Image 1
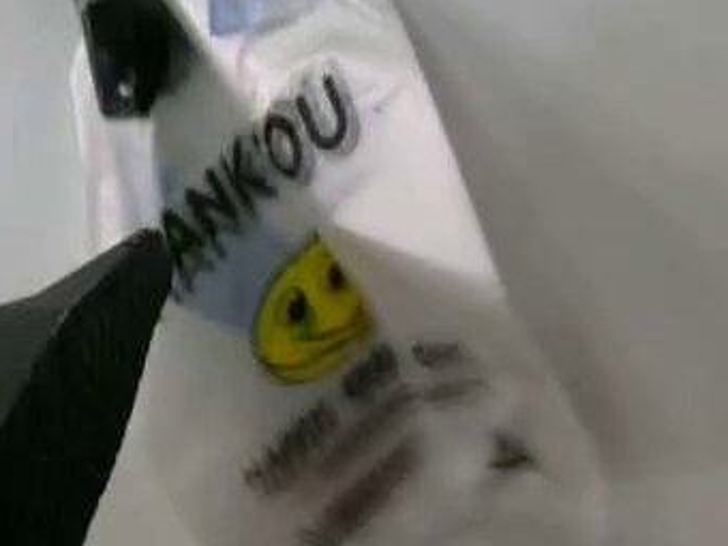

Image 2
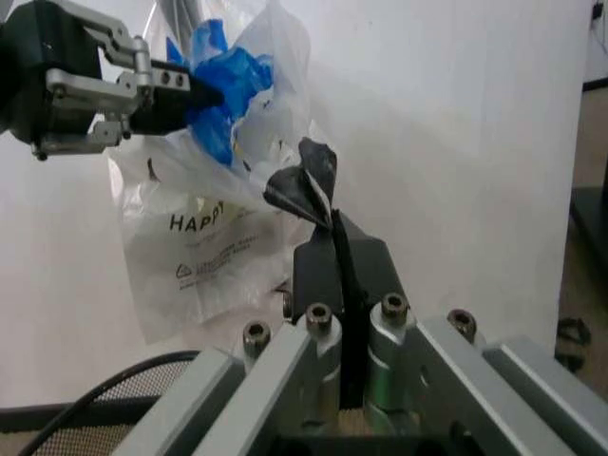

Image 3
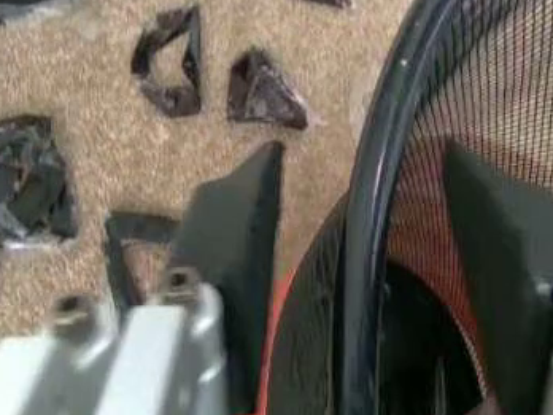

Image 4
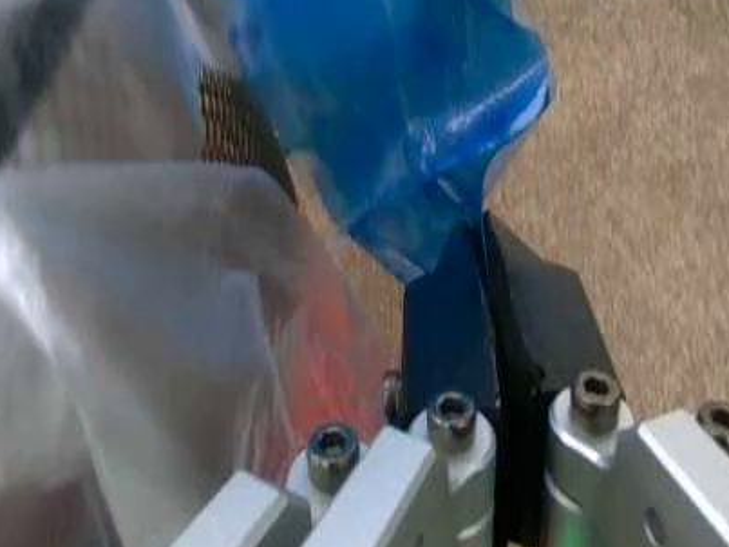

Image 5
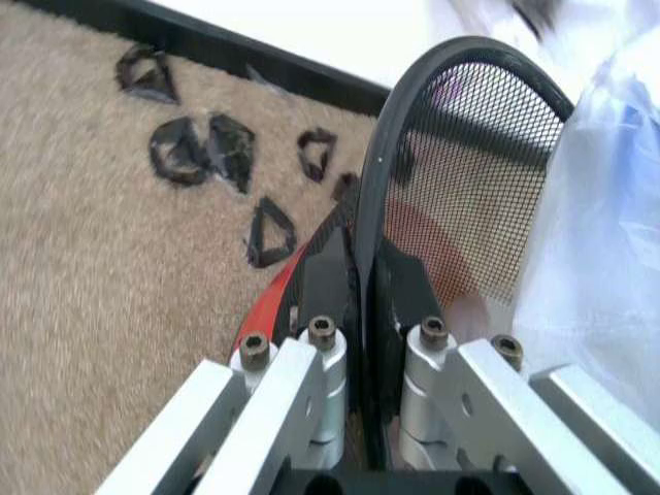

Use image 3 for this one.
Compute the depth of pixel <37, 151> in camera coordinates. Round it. Looks like 0.34 m.
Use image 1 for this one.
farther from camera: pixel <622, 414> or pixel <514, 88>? pixel <622, 414>
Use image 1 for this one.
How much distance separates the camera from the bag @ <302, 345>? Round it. Looks like 0.48 m.
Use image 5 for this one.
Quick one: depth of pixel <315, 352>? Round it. Looks like 0.08 m.
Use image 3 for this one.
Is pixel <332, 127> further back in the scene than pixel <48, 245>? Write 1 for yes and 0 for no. 1
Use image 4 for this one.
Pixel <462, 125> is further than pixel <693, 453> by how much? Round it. Roughly 0.04 m farther from the camera.
